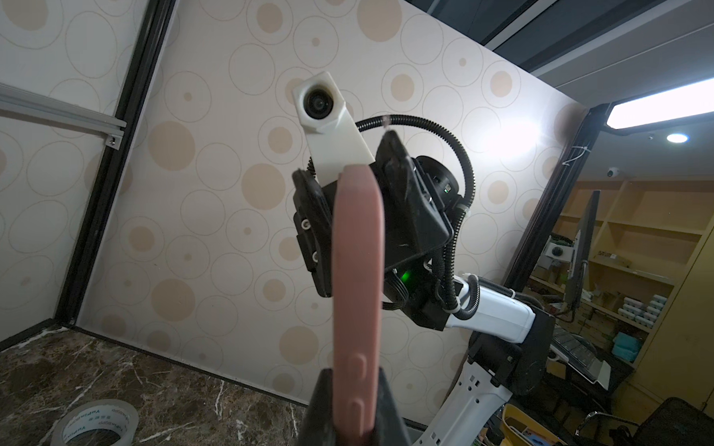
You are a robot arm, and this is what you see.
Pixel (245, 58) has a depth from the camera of 61.8 cm.
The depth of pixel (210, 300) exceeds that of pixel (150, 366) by 10.5 cm.
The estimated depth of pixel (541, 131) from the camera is 71.9 cm.
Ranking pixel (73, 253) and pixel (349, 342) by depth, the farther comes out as pixel (73, 253).
